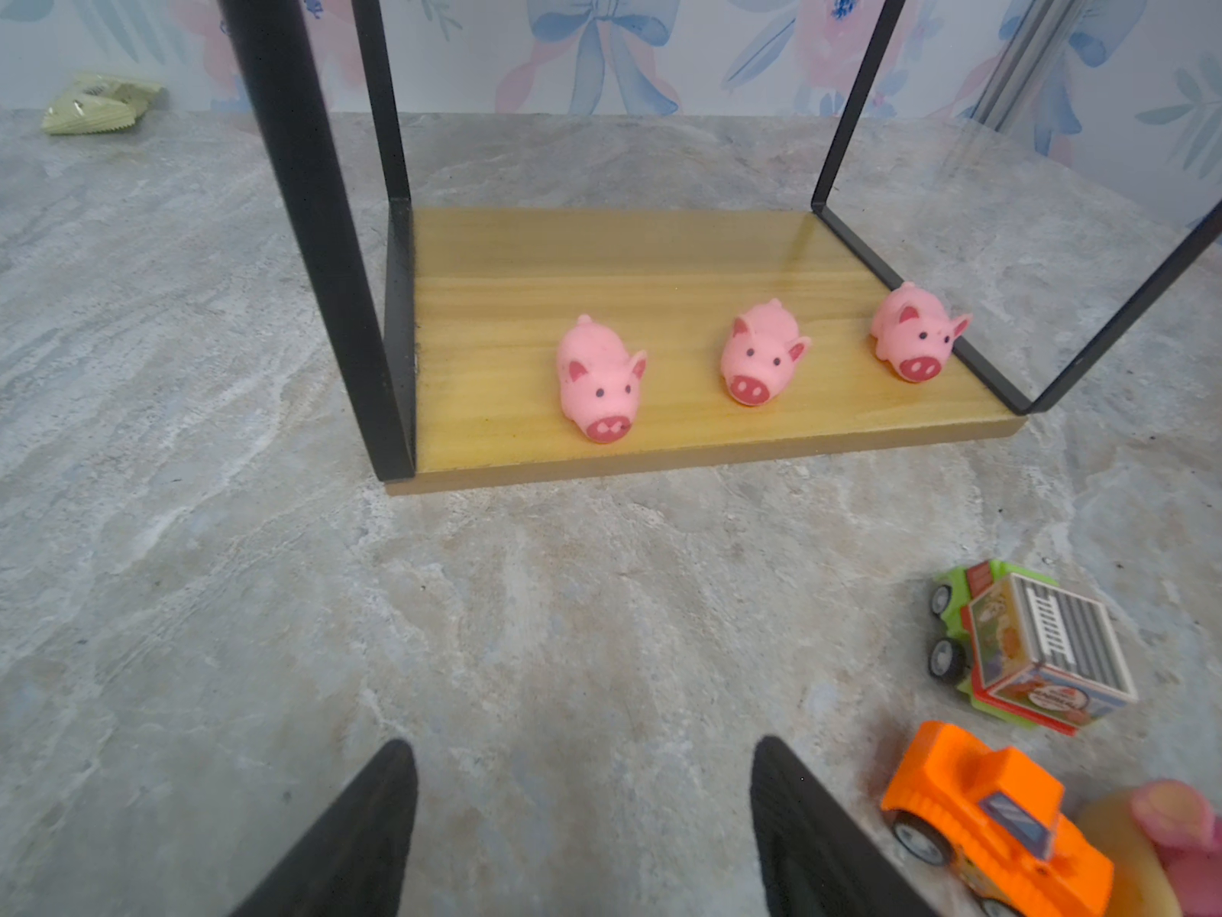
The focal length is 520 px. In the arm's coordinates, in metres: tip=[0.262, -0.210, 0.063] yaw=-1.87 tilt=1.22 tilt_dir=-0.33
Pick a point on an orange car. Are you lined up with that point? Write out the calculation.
Orange car: at (970, 804)
Going straight down, the gripper lands at: (561, 830)
Error right in the image ≈ 0.099 m
Error up in the image ≈ 0.002 m
Image right, in the arm's axes = (cos(yaw), sin(yaw)) = (cos(-1.87), sin(-1.87)) = (-0.295, -0.956)
Image up, in the arm's axes = (-sin(yaw), cos(yaw)) = (0.956, -0.295)
Move = error right × image right + error up × image up = 0.099 × (-0.295, -0.956) + 0.002 × (0.956, -0.295) = (-0.027, -0.095) m
Target = tip + move = (0.262, -0.210) + (-0.027, -0.095) = (0.235, -0.305) m
Distance to move = √((-0.027)² + (-0.095)²) = 0.099 m
Lined up (within 0.02 m)? 0.099 ≥ 0.02, so no
